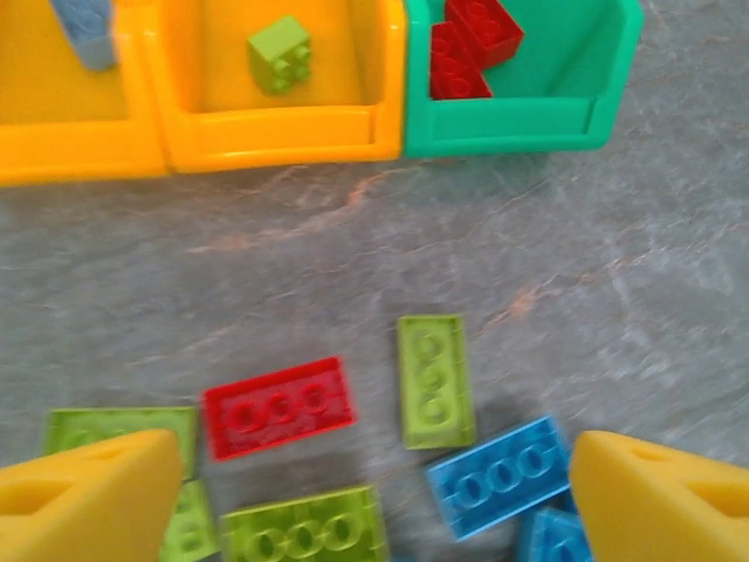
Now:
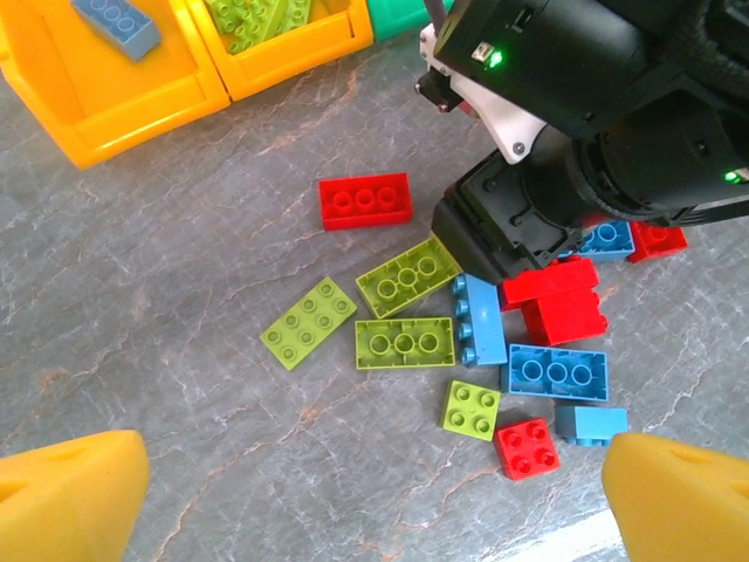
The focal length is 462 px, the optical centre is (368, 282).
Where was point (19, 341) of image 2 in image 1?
out of view
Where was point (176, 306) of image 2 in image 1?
out of view
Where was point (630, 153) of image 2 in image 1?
moved
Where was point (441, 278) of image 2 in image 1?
[358, 557]
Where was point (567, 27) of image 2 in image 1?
moved
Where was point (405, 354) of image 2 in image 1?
out of view
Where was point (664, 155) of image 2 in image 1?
moved
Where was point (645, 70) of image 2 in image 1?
moved
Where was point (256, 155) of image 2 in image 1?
[186, 250]
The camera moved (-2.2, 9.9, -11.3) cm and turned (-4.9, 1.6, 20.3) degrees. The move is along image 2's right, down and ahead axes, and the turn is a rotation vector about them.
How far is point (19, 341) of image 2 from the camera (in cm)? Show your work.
Match in image 1: out of view, so can't triangulate
Estimated depth ≈ 32.1 cm
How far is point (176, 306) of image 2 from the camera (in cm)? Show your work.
Match in image 1: out of view, so can't triangulate
Estimated depth ≈ 32.8 cm
